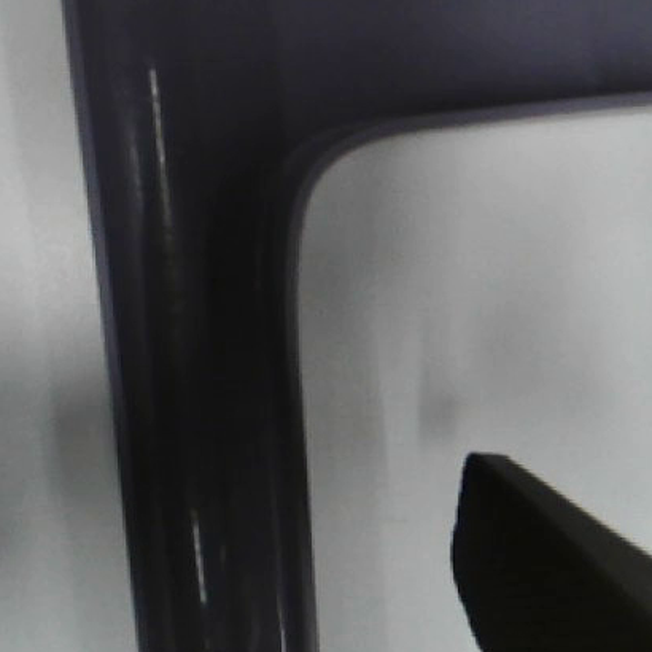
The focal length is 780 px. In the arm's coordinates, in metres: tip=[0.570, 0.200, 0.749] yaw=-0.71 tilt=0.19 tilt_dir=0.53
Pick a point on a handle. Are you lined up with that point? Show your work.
Handle: at (194, 357)
Going straight down, the gripper lands at: (214, 467)
Offset right in the picture ≈ -0.003 m
Offset up in the picture ≈ 0.019 m
Picture right, in the arm's axes = (cos(yaw), sin(yaw)) = (cos(-0.71), sin(-0.71)) = (0.758, -0.652)
Picture up, in the arm's axes = (-sin(yaw), cos(yaw)) = (0.652, 0.758)
Move = offset right * picture right + offset up * picture up = -0.003 * (0.758, -0.652) + 0.019 * (0.652, 0.758) = (0.010, 0.016) m
Target = tip + move = (0.570, 0.200) + (0.010, 0.016) = (0.580, 0.216) m
Length of the move = sqrt(0.010^2 + 0.016^2) = 0.019 m
Lined up (within 0.02 m)? 0.019 < 0.02, so yes
